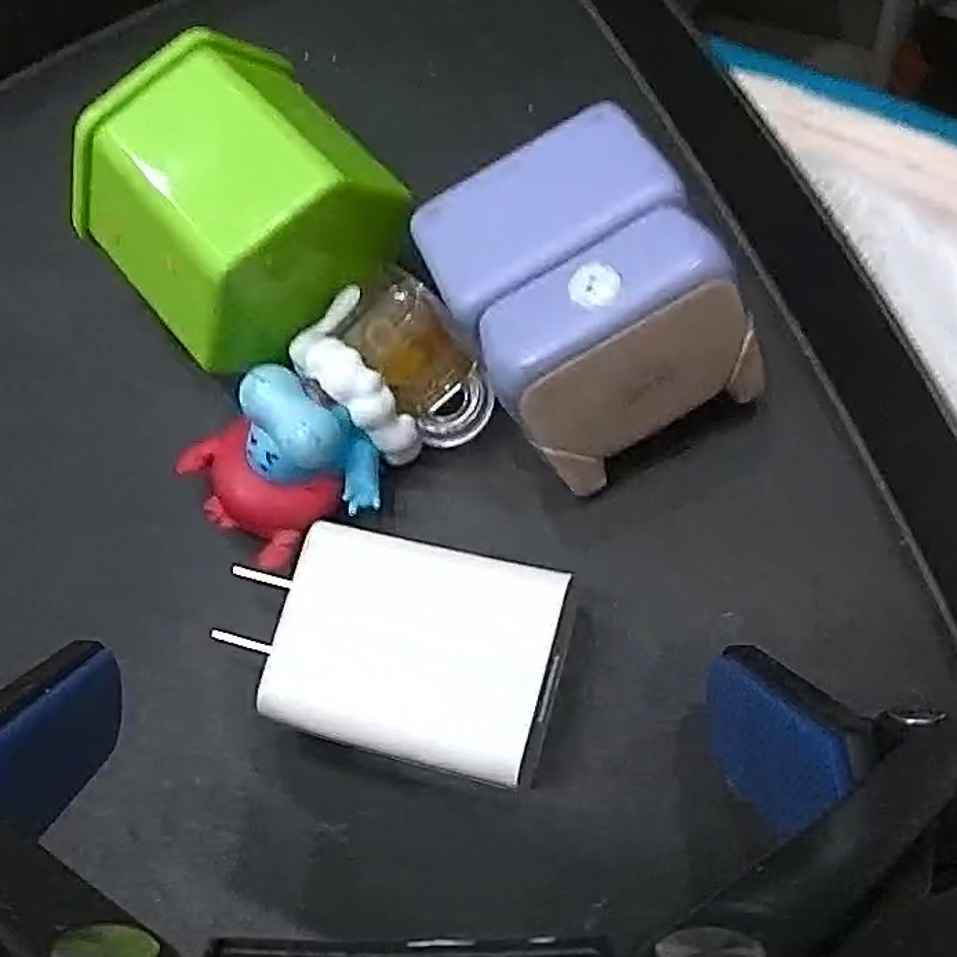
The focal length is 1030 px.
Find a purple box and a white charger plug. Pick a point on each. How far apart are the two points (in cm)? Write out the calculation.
Purple box: at (589, 272), depth: about 15.2 cm
White charger plug: at (424, 651), depth: about 15.8 cm
Offset in the image plane: about 6.4 cm
Depth offset = 15.8 - 15.2 = 0.6 cm
Straight-line distance = sqrt(offset in the image plane^2 + depth offset^2) = sqrt(6.4^2 + 0.6^2) = 6.4 cm
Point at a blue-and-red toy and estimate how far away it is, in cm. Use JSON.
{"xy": [286, 465], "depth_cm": 18.0}
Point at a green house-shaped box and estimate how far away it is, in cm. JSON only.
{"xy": [230, 196], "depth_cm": 17.1}
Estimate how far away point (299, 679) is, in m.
0.160
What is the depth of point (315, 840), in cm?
16.7
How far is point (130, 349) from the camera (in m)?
0.216
